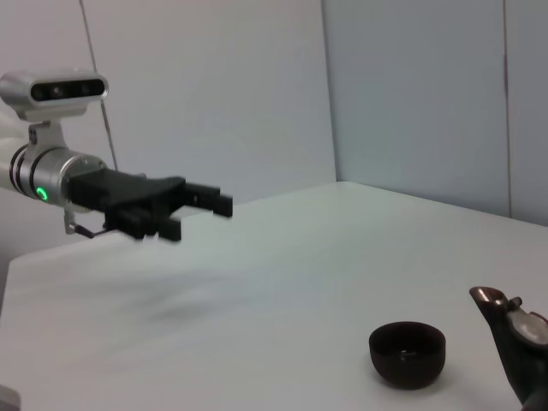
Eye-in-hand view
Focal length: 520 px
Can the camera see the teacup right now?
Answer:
yes
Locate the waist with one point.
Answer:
I can't find the waist in this picture.
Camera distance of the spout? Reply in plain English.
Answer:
The camera's distance to the spout comes out to 9.8 inches.
